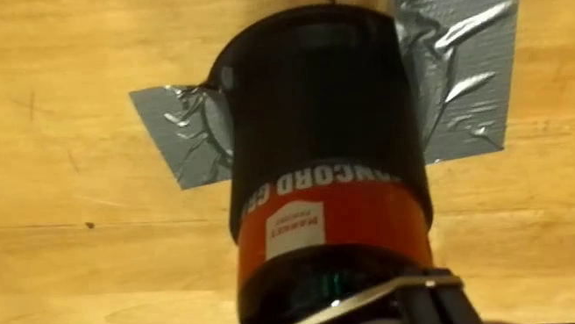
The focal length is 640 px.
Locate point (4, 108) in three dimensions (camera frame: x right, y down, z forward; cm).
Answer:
(-12.6, -2.3, 29.5)

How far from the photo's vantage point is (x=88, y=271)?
0.406 m

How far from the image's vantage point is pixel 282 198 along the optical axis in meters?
0.217

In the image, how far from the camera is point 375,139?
0.758 feet

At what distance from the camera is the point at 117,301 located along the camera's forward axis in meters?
0.436

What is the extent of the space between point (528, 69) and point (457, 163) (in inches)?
2.58

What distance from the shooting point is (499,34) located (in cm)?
26.6

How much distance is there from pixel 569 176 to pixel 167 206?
0.712 ft

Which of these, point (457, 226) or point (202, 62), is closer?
point (202, 62)

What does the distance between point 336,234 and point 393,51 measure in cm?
9.6

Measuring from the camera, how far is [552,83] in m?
0.288

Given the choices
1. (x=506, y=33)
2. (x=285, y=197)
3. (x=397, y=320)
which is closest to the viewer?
(x=397, y=320)

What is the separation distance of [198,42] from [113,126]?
0.067 m

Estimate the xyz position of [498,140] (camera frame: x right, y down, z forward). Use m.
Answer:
(0.104, -0.010, 0.317)

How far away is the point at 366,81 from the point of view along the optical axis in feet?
0.814

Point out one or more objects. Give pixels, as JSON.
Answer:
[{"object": "pale rubber band", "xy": [350, 306]}]

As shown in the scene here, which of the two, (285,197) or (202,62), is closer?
(285,197)

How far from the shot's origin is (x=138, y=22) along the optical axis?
0.259 metres
